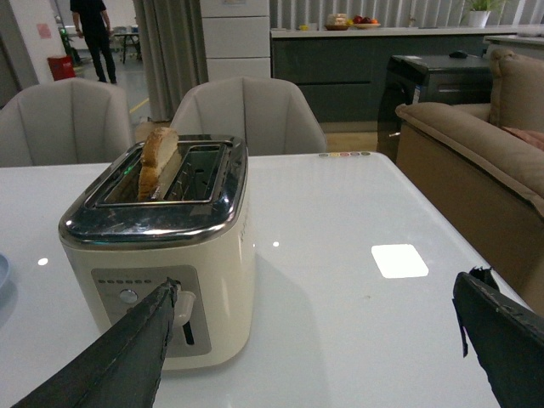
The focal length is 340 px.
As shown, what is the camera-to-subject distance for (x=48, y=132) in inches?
42.25

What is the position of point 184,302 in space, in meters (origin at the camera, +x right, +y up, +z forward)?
(-0.070, -0.074, 0.267)

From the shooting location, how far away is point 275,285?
0.480 meters

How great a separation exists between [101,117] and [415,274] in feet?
3.271

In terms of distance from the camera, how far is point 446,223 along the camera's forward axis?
0.606m

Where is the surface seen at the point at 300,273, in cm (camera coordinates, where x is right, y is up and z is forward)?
(4.0, -9.6, 50.1)

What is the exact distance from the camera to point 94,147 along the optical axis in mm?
1073

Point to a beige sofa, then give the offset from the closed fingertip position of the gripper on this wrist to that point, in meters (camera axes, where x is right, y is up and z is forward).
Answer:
[476, 162], offset (0.707, 0.182, 1.081)

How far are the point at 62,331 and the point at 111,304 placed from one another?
197mm

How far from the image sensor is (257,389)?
0.346m

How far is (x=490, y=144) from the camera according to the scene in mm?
1159

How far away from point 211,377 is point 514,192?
41.21 inches

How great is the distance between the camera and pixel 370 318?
1.394 ft

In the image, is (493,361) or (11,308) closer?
(493,361)

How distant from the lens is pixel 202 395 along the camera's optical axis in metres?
0.342

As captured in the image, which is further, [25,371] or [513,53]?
[513,53]

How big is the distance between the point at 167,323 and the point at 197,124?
3.294 ft

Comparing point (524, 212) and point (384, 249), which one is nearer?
point (384, 249)
